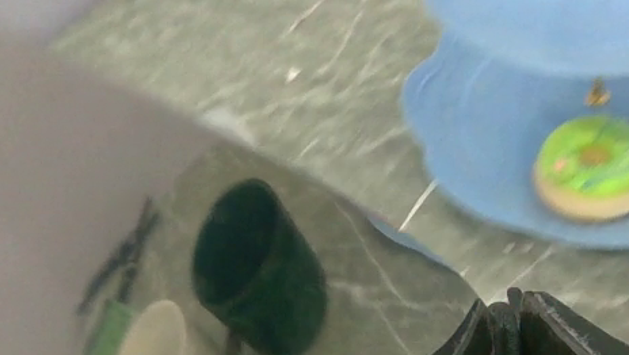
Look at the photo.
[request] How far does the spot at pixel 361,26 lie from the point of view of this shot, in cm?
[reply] 53.2 centimetres
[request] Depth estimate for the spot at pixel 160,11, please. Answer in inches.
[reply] 26.4 inches
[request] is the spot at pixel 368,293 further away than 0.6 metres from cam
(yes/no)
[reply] no
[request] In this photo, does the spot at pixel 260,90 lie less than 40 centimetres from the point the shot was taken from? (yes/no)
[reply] no
